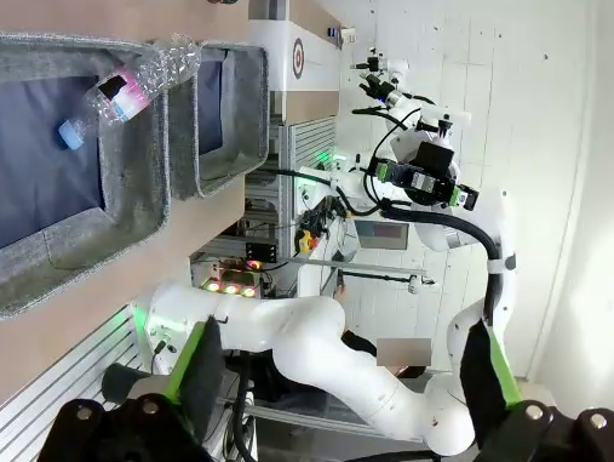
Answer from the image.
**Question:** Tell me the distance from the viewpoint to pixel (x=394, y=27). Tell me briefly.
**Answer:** The distance between the lens and pixel (x=394, y=27) is 3.044 m.

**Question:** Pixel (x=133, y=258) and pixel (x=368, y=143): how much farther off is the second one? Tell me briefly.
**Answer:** Depth-wise, pixel (x=368, y=143) exceeds pixel (x=133, y=258) by 2.287 m.

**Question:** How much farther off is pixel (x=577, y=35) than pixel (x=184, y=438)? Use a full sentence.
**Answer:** Along the depth axis, pixel (x=577, y=35) lies beyond pixel (x=184, y=438) by 2.507 m.

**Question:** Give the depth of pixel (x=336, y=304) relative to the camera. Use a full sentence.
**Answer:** From the look of it, pixel (x=336, y=304) is 0.902 m from the camera.

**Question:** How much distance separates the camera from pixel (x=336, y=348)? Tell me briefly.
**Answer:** Pixel (x=336, y=348) appears at a camera distance of 0.782 m.

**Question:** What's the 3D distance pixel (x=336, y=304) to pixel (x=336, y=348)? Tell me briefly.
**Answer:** The distance from pixel (x=336, y=304) to pixel (x=336, y=348) is 0.134 m.

